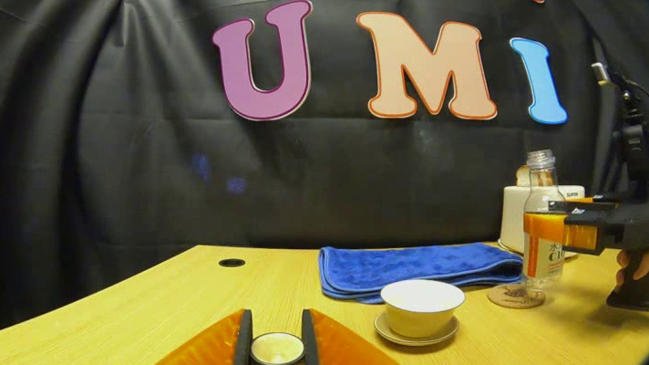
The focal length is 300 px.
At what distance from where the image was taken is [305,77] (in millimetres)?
578

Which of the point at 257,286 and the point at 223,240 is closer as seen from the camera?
the point at 257,286

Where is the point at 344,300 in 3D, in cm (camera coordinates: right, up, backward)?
(3.1, -18.2, -37.4)

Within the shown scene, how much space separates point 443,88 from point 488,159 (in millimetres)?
224

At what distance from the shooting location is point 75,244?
46.9cm

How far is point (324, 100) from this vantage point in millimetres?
648

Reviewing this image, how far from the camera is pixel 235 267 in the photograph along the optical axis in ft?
1.689

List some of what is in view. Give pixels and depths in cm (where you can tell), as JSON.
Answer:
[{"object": "open white teacup", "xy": [421, 304], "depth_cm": 24.4}, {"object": "folded blue cloth", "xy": [416, 267], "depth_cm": 43.2}, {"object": "wooden table", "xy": [106, 326], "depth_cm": 21.3}, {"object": "round coaster", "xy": [515, 297], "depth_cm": 31.3}, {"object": "clear water bottle", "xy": [542, 232]}]

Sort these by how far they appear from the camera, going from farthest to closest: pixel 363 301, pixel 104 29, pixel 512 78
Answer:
pixel 512 78
pixel 104 29
pixel 363 301

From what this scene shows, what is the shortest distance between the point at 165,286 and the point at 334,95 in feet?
1.813

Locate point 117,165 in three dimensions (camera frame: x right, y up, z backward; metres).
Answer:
(-0.462, 0.046, -0.544)

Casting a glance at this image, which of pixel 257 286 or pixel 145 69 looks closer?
pixel 257 286

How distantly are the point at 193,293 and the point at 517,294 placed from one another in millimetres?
465

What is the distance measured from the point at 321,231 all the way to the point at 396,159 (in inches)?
10.20

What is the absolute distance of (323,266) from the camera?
0.481 m

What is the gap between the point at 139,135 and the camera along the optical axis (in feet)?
1.939

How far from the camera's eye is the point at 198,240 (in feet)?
2.242

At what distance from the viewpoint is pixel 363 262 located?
48.5 centimetres
